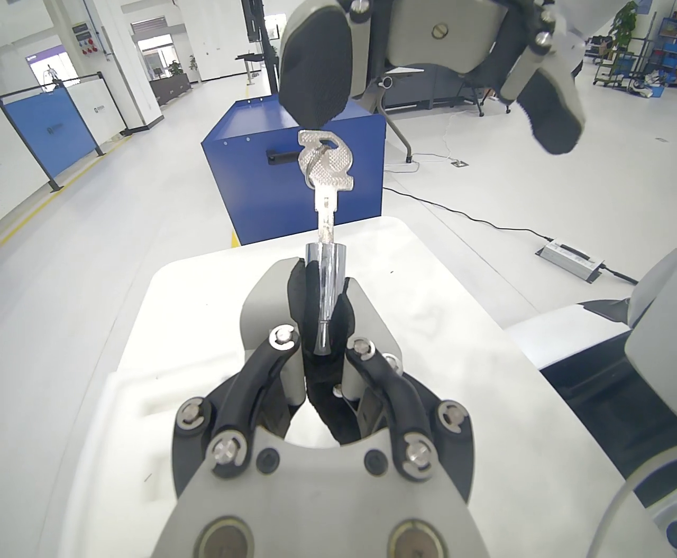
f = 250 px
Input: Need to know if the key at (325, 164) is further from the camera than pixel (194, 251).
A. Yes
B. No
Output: B
